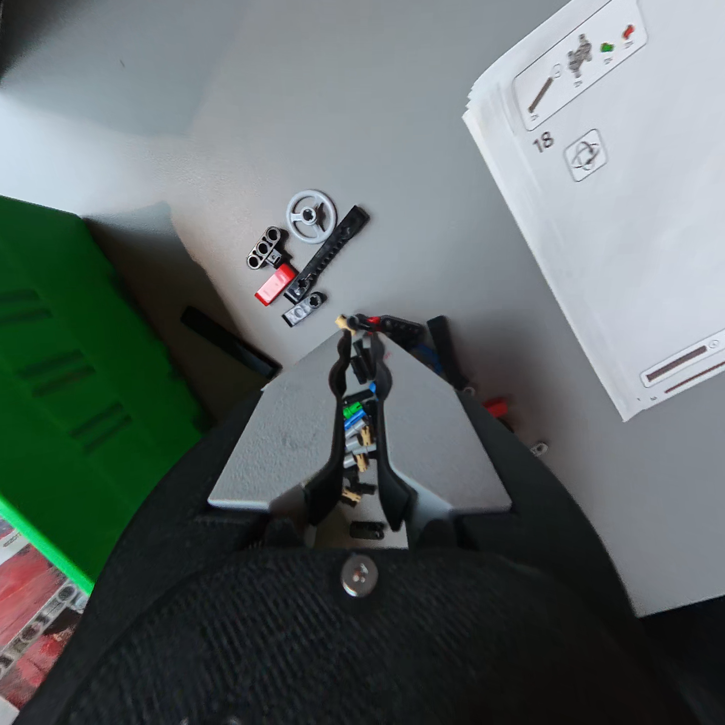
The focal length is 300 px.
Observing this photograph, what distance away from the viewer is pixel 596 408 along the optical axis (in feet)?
0.603

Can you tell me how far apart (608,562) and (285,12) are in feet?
0.667

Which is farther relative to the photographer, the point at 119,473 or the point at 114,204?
the point at 114,204

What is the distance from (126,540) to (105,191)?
0.161 m

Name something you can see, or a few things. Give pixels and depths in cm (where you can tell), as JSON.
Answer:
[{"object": "red tile", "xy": [273, 289], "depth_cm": 15.2}, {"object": "grey tabletop", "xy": [274, 118], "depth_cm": 13.4}, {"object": "long black toothed bar", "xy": [333, 251], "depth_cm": 14.6}, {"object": "grey steering wheel", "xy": [311, 216], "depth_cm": 14.3}, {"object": "tan pin", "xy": [344, 322]}, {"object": "black three-hole beam", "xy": [263, 248], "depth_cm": 14.9}]

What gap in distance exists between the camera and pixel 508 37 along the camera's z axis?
12.5cm

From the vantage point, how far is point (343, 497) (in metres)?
0.200

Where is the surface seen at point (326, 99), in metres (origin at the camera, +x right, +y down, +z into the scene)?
(-0.016, -0.114, 0.132)

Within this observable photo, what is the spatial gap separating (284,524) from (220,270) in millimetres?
137

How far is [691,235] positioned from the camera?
149 mm

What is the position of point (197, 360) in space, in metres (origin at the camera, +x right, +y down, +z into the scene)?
(-0.092, -0.001, 0.171)

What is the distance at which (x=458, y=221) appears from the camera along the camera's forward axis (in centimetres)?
14.9

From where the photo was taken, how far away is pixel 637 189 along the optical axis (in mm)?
143

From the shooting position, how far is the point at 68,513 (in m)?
0.088

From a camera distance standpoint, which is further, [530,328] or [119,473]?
[530,328]

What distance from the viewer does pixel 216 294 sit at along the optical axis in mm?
160

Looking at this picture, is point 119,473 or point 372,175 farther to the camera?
point 372,175

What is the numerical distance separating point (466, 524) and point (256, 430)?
55 mm
